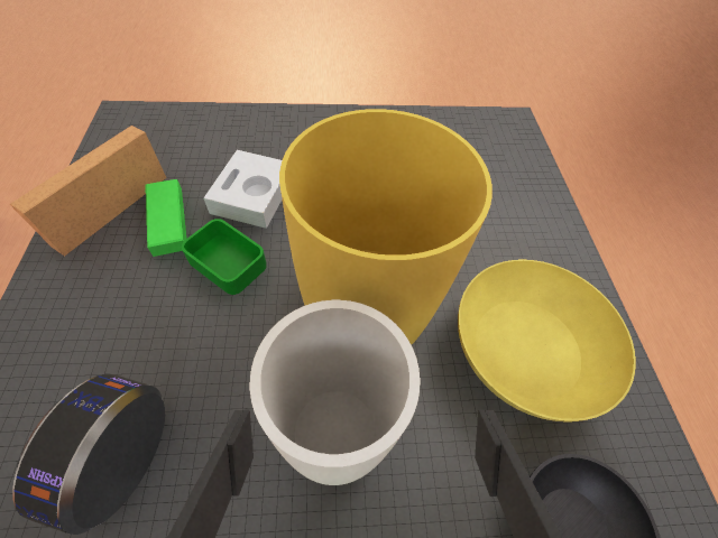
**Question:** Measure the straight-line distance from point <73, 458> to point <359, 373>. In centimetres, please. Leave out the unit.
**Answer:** 17

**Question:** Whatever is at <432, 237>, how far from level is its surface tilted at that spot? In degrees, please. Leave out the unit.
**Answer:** 87

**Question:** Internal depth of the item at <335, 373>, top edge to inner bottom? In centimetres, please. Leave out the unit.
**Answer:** 13

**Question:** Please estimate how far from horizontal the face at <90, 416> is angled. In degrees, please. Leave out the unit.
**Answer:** 16

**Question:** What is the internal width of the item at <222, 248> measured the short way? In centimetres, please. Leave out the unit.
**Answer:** 4

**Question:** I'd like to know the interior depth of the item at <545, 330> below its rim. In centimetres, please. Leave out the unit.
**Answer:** 3

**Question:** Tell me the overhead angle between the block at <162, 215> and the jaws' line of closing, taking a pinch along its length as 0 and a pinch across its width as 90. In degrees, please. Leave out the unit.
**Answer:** 72

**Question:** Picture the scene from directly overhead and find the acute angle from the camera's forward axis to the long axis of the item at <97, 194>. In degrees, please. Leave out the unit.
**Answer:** 27

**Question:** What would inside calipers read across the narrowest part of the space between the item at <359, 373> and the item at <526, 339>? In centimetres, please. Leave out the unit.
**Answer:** 7

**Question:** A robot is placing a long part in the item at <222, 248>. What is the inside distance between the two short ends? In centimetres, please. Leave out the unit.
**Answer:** 6

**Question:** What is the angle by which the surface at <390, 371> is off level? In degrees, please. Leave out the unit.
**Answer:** 89

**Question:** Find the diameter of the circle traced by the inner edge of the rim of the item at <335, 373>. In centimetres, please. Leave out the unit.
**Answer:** 7

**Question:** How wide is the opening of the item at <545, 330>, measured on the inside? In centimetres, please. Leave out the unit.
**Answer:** 13

